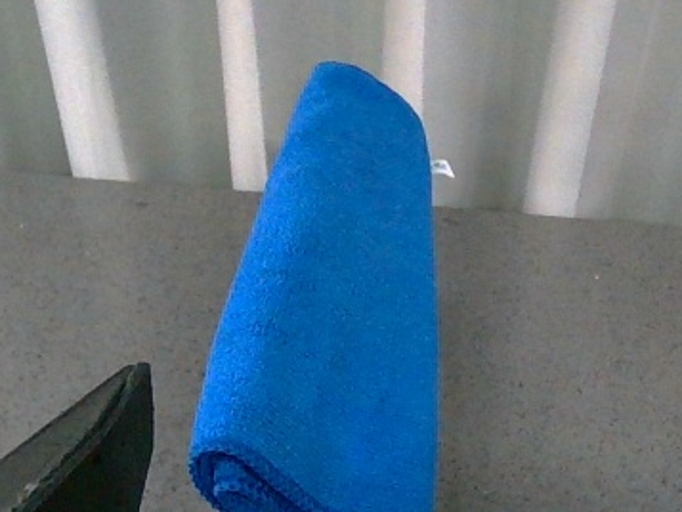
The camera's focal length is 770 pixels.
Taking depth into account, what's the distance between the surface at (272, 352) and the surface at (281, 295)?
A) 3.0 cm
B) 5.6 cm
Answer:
A
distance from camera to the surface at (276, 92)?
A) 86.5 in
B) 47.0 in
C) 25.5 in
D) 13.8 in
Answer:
C
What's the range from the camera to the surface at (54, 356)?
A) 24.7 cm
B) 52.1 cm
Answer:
B
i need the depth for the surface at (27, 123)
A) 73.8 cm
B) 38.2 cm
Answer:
A
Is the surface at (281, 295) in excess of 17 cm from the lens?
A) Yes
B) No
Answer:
A
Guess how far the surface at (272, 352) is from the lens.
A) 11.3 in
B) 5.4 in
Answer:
A
